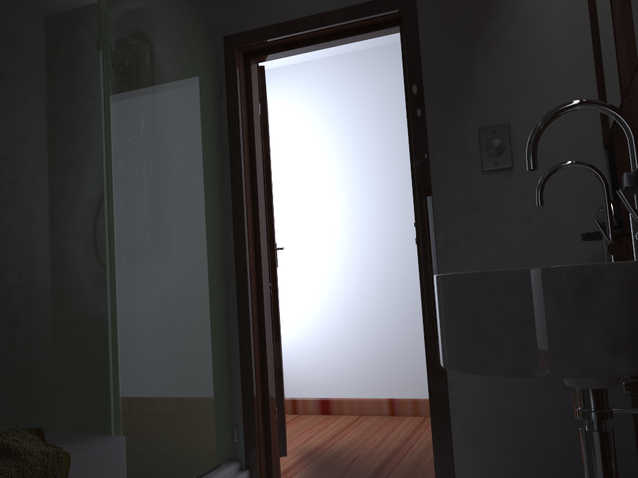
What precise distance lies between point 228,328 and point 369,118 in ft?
6.74

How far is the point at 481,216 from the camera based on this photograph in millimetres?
2204

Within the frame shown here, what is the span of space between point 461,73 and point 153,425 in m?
1.69

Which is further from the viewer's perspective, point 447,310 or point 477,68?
point 477,68

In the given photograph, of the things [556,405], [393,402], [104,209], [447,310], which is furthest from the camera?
[393,402]

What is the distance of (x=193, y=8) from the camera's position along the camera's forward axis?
8.24ft

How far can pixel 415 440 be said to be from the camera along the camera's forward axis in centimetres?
324

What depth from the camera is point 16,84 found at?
2.08m

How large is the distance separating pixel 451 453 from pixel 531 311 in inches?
58.0

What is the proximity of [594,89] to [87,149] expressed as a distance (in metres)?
1.74

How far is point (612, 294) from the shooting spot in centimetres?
87

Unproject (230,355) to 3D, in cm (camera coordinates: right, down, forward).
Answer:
(-38, 50, 254)

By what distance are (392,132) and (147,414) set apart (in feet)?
8.51

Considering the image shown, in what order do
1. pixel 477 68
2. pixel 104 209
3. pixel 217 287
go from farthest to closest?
pixel 217 287, pixel 477 68, pixel 104 209

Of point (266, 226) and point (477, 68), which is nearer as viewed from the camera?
point (477, 68)

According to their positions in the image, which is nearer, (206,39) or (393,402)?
(206,39)

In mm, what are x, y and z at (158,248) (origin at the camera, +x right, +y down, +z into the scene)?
(-574, 35, 2149)

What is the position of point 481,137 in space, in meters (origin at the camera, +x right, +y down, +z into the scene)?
(0.60, -0.38, 2.21)

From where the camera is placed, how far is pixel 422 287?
2.34 metres

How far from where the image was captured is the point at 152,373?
206 centimetres

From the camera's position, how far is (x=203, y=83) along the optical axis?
2.54 metres

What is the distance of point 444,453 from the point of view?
221 centimetres

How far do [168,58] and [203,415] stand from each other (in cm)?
139
